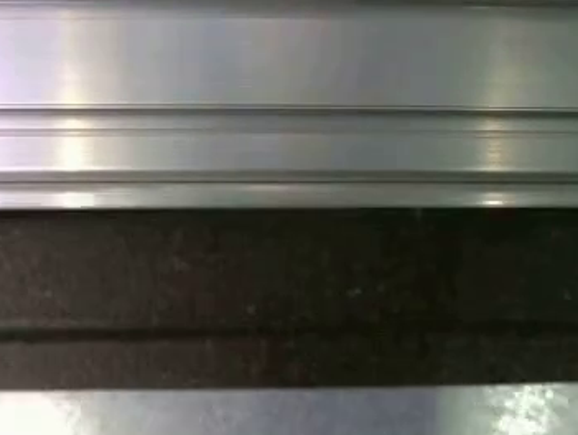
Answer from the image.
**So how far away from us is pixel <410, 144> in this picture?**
about 213mm

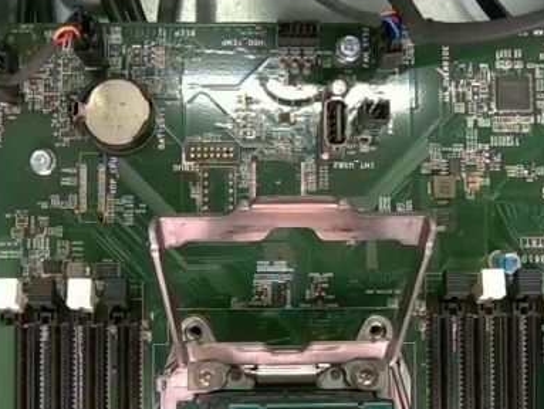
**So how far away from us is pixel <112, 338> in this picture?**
about 165mm

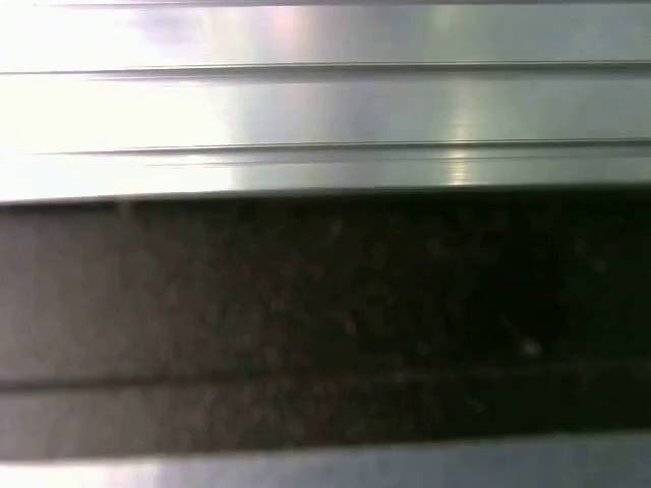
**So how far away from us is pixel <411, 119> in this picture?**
about 183mm

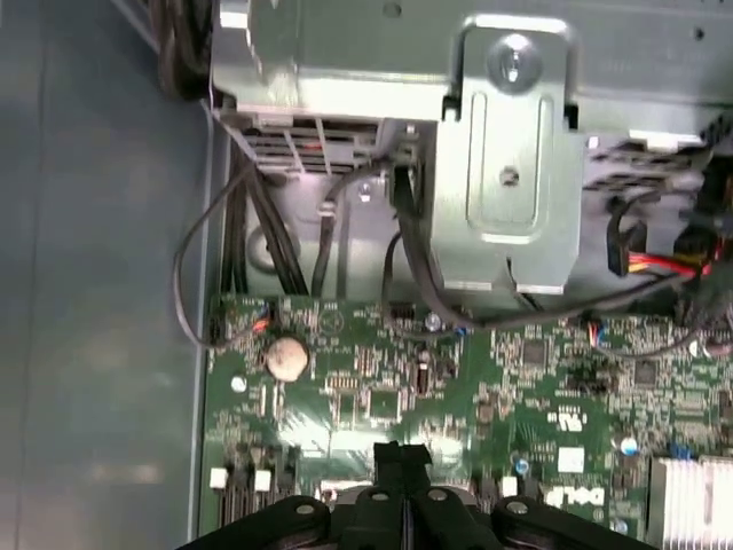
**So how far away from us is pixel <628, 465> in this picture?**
about 226mm

